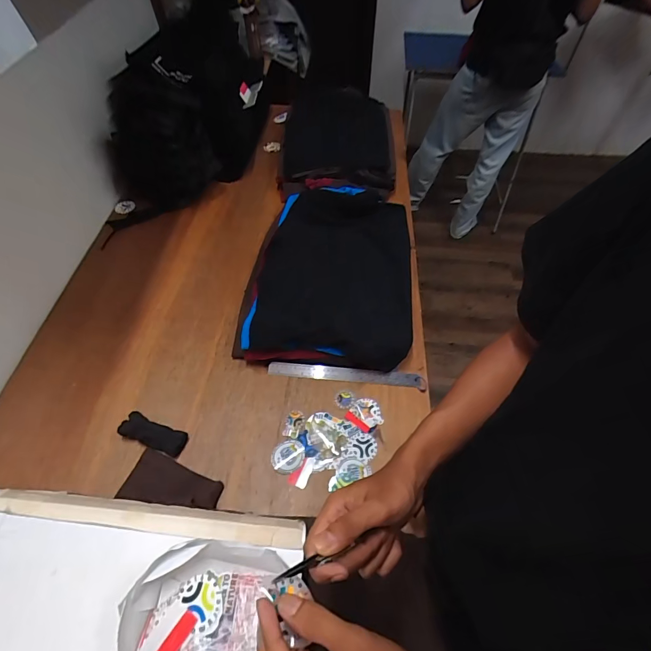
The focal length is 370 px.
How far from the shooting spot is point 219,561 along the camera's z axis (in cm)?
46.1

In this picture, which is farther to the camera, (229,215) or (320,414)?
(229,215)

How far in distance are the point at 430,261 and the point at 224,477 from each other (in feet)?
5.51

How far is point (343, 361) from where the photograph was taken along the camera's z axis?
78.8cm

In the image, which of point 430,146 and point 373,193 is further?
point 430,146

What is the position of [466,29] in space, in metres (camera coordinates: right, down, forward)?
(0.768, -1.614, 2.029)

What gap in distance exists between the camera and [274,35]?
1638mm

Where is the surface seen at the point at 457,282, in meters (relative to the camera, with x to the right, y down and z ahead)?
(0.706, -0.230, 1.993)

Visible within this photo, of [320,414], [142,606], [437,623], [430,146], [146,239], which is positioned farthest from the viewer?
[430,146]

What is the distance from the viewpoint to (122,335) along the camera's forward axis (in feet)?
2.77

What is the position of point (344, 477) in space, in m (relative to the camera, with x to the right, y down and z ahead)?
(0.036, 0.279, 0.684)

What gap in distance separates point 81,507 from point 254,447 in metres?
0.29

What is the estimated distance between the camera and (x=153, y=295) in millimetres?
916

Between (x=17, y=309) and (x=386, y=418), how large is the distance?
0.83 m

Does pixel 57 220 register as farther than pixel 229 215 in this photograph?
No

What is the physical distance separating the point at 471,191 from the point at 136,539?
84.75 inches

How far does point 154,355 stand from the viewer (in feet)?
2.71

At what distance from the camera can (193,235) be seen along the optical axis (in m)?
1.06

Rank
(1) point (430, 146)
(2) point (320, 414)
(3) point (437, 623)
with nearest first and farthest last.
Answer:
1. (3) point (437, 623)
2. (2) point (320, 414)
3. (1) point (430, 146)

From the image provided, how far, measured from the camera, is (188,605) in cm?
43.9

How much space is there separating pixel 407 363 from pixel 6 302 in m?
0.87

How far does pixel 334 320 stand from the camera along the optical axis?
818 millimetres

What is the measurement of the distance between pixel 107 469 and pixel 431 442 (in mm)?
617
